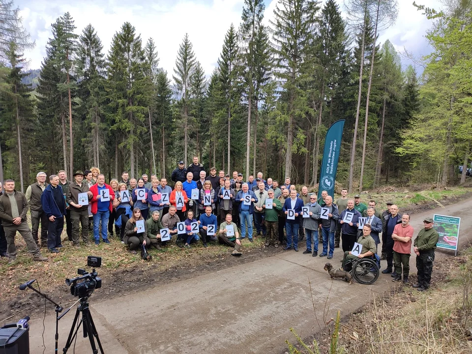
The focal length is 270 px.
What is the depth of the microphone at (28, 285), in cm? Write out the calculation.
Opposite edges: (18, 287), (36, 280)
Actual size parallel to the image plane: about 22.2 cm
Size in the image = sqrt((36 - 18)^2 + (287 - 280)^2) = 19 px
Depth = focal length * actual size / size in the image = 270 * 22.2 / 19 = 315.5 cm
